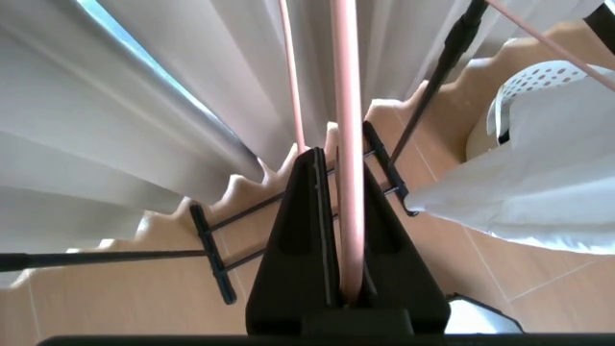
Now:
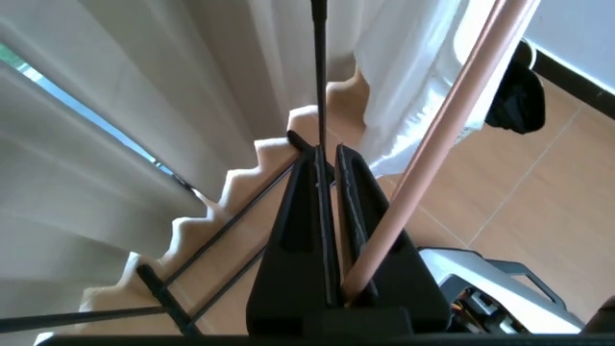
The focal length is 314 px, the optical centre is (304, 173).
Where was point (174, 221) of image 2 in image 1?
[232, 176]
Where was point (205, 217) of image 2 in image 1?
[260, 183]
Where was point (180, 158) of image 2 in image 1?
[253, 132]
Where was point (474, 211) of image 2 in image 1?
[531, 269]
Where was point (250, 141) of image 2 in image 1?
[323, 122]
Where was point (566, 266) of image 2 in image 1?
out of view
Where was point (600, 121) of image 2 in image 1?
out of view
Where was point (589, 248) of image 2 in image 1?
out of view
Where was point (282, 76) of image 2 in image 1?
[377, 71]
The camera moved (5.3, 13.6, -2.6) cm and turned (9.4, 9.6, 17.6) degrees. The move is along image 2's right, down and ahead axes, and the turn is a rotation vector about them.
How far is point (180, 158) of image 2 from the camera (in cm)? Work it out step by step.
Same point in image 1: (253, 132)
Lens distortion: small
With the camera's turn undone = (253, 132) rotated by (-9.4, -9.6, -17.6) degrees = (195, 209)
Parallax in y = 209 - 158 = 51 px
Pixels from centre = 209 - 173 = 36 px
Depth = (focal length * move down - pixels from centre * move ahead) / parallax = (314 * 13.6 - 36 * (-2.6)) / 51 = (4270.4 - (-93.6)) / 51 = 4364 / 51 = 85.6 cm
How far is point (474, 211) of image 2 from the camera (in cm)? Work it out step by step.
Same point in image 1: (531, 269)
Lens distortion: small
With the camera's turn undone = (531, 269) rotated by (-9.4, -9.6, -17.6) degrees = (491, 251)
Parallax in y = 251 - 211 = 40 px
Pixels from centre = 251 - 173 = 78 px
Depth = (focal length * move down - pixels from centre * move ahead) / parallax = (314 * 13.6 - 78 * (-2.6)) / 40 = (4270.4 - (-202.8)) / 40 = 4473.2 / 40 = 111.8 cm
